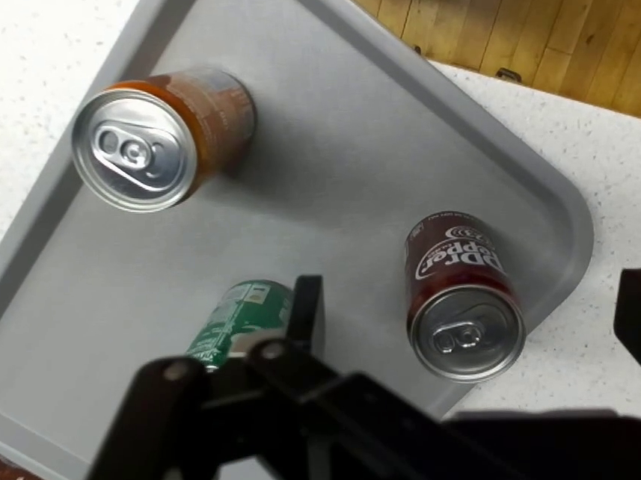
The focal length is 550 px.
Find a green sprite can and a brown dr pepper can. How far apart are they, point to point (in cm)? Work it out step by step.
Green sprite can: at (251, 312), depth ≈ 32.1 cm
Brown dr pepper can: at (464, 318), depth ≈ 25.5 cm
Gap in the image plane ≈ 11.3 cm
Depth gap = 32.1 - 25.5 = 6.6 cm
Total distance = sqrt(gap in the image plane^2 + depth gap^2) = sqrt(11.3^2 + 6.6^2) = 13.1 cm
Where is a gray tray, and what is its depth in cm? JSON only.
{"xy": [381, 149], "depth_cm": 33.5}
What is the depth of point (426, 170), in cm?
33.8
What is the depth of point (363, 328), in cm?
38.0
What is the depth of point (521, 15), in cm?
110.8
